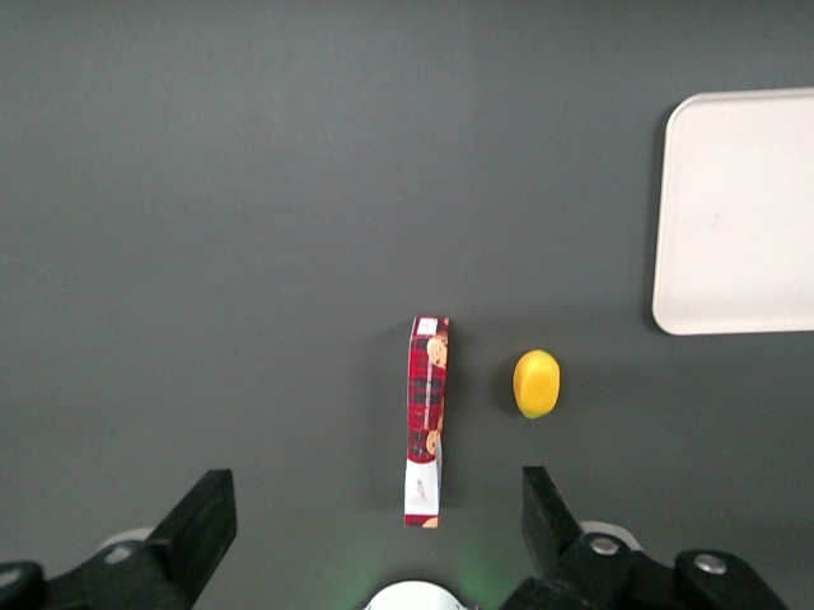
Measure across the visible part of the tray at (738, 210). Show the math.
Physical size ≈ 27.3 cm
Edges: (732, 93), (732, 333)
Size in pixels = 333 - 93 = 240 px
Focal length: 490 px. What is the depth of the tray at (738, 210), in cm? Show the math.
Depth = focal length * physical size / size in pixels = 490 * 27.3 / 240 = 55.7 cm
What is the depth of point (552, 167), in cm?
55.5
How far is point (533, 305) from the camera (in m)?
0.593
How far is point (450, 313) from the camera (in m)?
0.599
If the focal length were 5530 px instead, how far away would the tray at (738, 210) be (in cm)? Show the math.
Depth = focal length * physical size / size in pixels = 5530 * 27.3 / 240 = 629.0 cm
